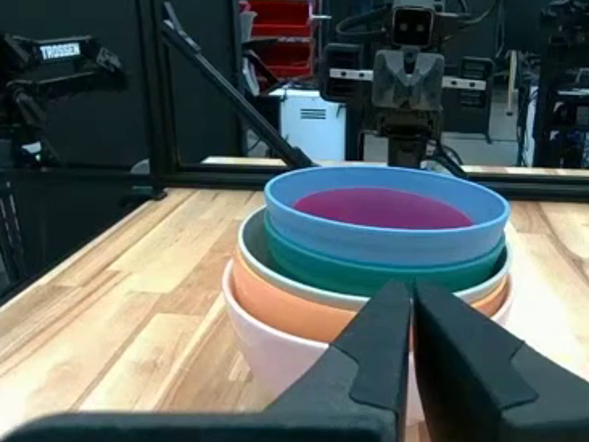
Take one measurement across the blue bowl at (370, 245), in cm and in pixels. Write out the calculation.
Physical span: about 13.1 cm
Edges: (268, 210), (506, 222)
Span in pixels = sqrt((506 - 268)^2 + (222 - 210)^2) = 238 px
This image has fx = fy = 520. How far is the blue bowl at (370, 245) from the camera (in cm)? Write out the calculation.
Distance = focal length * physical span / span in pixels = 520 * 13.1 / 238 = 28.6 cm
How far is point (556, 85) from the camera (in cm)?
251.4
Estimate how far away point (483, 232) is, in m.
0.275
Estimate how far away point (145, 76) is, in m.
0.717
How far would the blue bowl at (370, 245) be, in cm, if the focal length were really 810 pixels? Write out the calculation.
Distance = focal length * physical span / span in pixels = 810 * 13.1 / 238 = 44.6 cm
